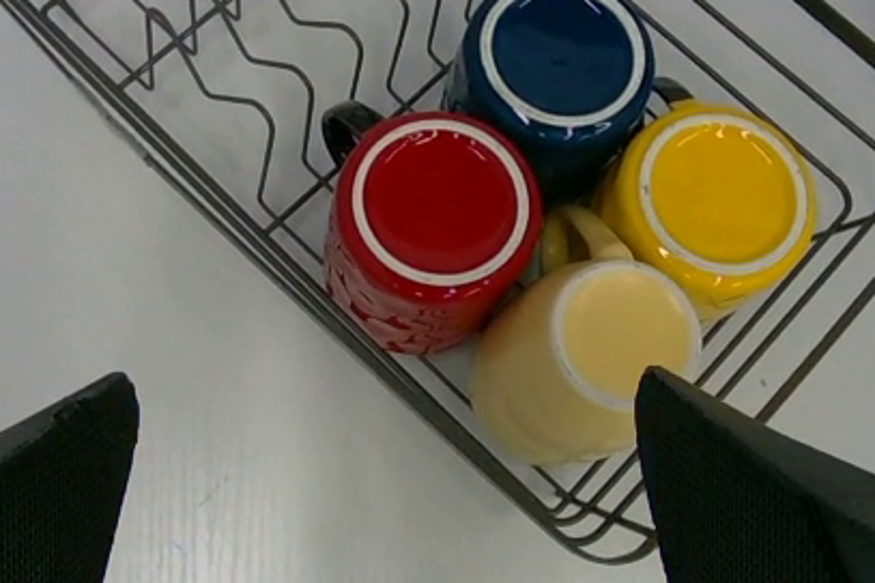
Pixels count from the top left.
the dish rack @ (216, 69) is the destination; in depth from the camera, the pale yellow mug @ (560, 364) goes farther
To reach the dish rack @ (216, 69), the red mug @ (435, 220) would have to move horizontally in the image, toward the left.
Since the dark blue mug @ (555, 54) won't move, the dish rack @ (216, 69) must go to the right in the image to meet it.
Toward the red mug @ (435, 220), the dish rack @ (216, 69) must move in the image in this vertical direction: down.
In image terms, the vertical direction the pale yellow mug @ (560, 364) must move to reach the dark blue mug @ (555, 54) is up.
